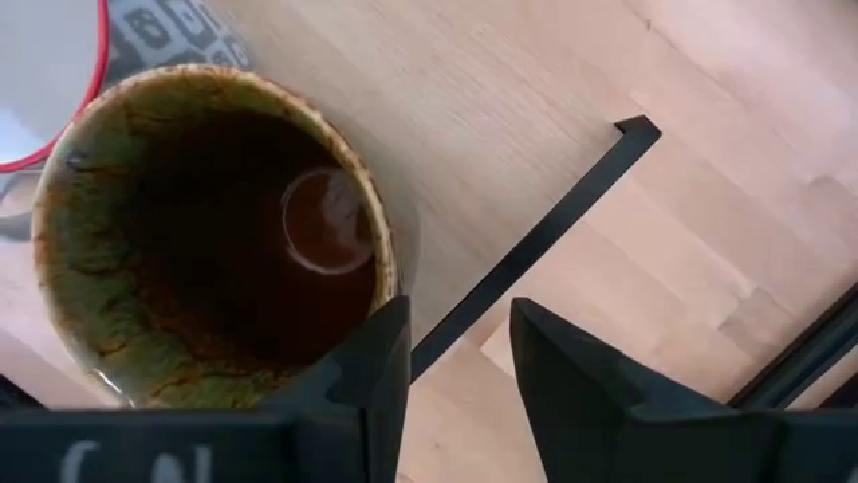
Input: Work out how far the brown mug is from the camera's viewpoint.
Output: roughly 0.18 meters
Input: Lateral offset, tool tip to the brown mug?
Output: 0.10 meters left
